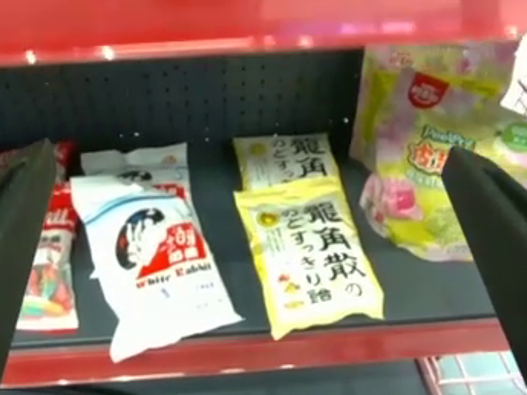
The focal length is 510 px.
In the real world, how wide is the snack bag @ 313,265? 11.7 cm
